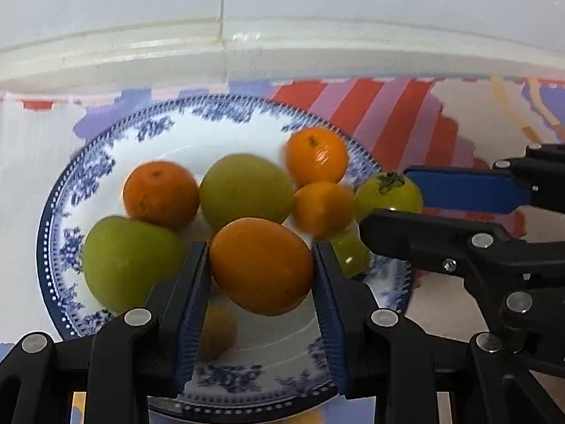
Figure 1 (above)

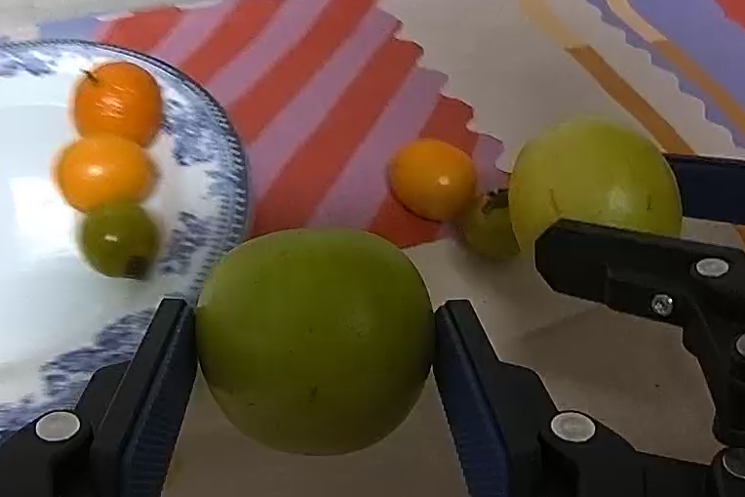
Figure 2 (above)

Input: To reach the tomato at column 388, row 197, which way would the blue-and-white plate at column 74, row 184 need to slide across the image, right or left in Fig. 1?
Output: Right
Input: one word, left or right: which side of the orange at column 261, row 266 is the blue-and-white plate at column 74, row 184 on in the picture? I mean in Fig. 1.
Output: Left
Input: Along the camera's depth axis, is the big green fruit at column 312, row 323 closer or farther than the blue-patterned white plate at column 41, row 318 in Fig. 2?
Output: Closer
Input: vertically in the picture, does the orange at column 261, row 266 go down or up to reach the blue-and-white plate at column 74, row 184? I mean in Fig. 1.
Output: Up
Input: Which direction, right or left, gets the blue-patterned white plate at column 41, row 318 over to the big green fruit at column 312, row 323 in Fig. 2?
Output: Right
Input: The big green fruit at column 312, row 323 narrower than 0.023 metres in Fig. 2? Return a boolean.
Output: False
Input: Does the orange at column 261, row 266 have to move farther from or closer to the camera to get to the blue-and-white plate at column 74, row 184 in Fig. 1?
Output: Farther
